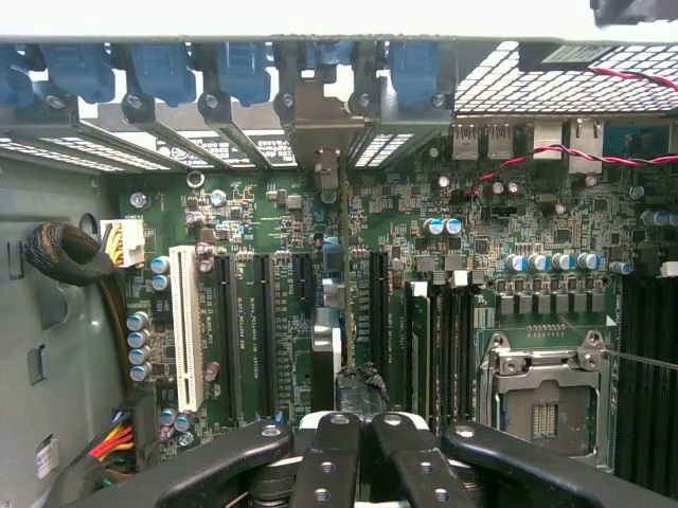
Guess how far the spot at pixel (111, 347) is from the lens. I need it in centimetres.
22.0 centimetres
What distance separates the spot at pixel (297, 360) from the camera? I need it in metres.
0.230 metres
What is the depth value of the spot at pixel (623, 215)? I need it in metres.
0.231 metres
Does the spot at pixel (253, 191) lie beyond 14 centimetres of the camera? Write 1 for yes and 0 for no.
1
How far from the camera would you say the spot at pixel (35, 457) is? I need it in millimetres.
163 millimetres
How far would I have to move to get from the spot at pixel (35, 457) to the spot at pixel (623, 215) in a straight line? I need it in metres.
0.305 metres
